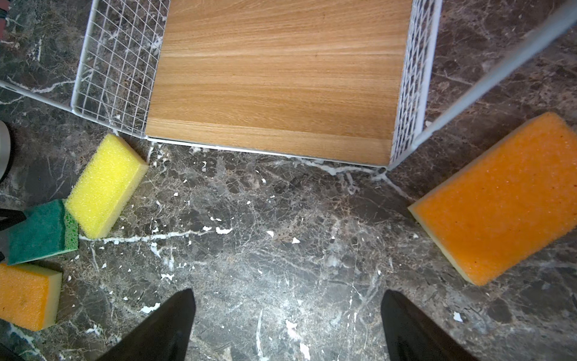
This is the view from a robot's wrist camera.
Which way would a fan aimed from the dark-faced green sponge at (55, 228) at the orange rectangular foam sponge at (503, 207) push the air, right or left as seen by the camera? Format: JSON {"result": "right"}
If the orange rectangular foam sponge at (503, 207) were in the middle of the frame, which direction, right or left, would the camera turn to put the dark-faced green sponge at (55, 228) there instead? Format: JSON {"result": "left"}
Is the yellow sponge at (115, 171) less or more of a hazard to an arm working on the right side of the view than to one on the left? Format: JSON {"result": "less"}
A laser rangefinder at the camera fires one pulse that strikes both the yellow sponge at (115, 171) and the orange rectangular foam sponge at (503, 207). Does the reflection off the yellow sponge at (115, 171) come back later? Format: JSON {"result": "yes"}
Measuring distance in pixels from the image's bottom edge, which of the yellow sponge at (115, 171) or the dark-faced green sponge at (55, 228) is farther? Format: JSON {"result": "the yellow sponge"}
